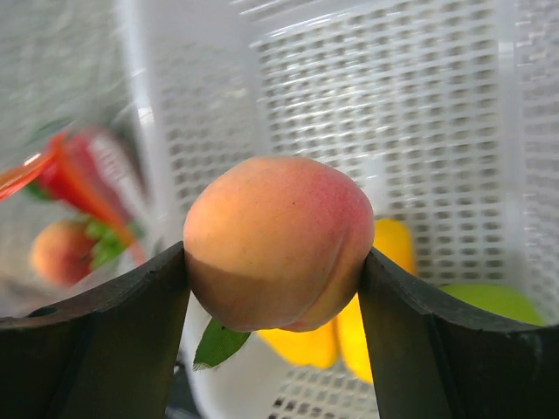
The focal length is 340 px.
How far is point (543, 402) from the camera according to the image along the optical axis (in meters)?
0.044

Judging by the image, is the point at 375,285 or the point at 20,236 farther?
the point at 20,236

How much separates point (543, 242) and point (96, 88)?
0.446 meters

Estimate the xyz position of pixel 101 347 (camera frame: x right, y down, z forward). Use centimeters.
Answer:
(-4.1, 3.1, 7.5)

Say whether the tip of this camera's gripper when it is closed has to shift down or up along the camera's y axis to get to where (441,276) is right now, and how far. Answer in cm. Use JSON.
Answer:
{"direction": "down", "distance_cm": 3.5}

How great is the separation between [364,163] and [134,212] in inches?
6.98

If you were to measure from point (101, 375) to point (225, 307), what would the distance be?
1.88 inches

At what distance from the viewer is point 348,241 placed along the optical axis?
119 millimetres

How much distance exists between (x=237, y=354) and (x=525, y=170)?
0.256 meters

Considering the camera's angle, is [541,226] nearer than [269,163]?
No

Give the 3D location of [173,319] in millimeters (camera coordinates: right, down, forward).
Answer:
(-40, 40, 121)

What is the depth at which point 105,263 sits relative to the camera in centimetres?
38.4

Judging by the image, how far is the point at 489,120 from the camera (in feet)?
0.767

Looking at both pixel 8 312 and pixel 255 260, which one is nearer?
pixel 255 260

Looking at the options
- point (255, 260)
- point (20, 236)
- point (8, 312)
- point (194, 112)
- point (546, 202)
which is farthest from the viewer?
point (8, 312)

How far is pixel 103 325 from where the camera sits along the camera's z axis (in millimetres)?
76

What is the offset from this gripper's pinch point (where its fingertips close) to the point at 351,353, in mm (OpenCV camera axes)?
(52, 85, 93)

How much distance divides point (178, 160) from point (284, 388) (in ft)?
0.651

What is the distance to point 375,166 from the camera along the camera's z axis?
10.62 inches

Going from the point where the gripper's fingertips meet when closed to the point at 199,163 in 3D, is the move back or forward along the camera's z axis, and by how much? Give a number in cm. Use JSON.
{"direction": "forward", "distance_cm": 10.3}

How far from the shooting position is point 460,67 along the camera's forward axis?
9.21 inches

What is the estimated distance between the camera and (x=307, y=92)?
0.922ft

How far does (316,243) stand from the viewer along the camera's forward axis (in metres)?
0.113

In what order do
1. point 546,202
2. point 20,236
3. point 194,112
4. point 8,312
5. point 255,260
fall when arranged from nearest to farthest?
point 255,260 → point 546,202 → point 194,112 → point 20,236 → point 8,312

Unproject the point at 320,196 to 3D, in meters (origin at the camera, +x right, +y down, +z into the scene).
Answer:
(0.012, -0.004, 0.116)

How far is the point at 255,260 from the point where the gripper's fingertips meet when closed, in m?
0.038

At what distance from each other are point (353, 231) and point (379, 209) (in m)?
0.164
